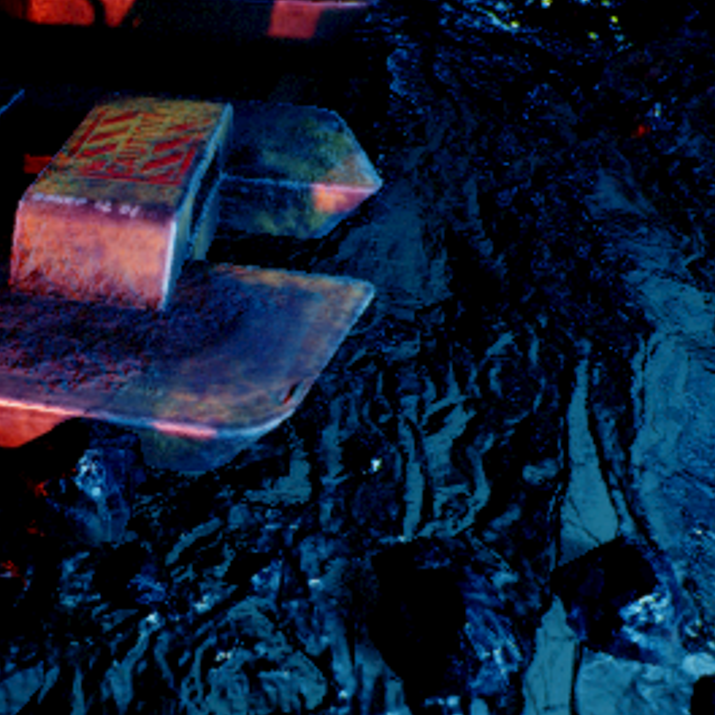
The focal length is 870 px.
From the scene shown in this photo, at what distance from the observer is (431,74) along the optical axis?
397 cm

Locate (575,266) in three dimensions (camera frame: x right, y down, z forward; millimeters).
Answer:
(534, -213, 2496)

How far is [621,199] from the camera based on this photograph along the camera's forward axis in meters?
3.00

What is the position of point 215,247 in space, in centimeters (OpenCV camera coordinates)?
(-39, -28, 235)

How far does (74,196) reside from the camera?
5.96ft

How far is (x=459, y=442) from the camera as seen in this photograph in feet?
5.79

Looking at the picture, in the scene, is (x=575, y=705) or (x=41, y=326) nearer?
(x=575, y=705)

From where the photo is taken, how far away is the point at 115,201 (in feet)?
5.96

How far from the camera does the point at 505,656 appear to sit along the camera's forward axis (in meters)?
1.27

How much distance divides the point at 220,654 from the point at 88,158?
49.4 inches

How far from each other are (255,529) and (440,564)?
1.00 ft

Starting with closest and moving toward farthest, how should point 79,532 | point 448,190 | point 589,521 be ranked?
point 79,532, point 589,521, point 448,190

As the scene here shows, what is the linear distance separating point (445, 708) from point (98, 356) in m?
0.88

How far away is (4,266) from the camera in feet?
6.03

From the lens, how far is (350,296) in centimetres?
192

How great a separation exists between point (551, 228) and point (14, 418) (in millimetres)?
1743

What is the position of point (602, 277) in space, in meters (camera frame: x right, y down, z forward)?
(0.59, -0.18, 2.45)

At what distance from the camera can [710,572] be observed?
1.60 meters

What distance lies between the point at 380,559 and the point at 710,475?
0.76 metres

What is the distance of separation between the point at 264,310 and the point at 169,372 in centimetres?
30

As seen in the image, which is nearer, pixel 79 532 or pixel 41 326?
pixel 79 532

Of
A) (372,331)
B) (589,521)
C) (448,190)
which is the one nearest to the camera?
(589,521)

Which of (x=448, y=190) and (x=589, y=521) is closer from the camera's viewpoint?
(x=589, y=521)
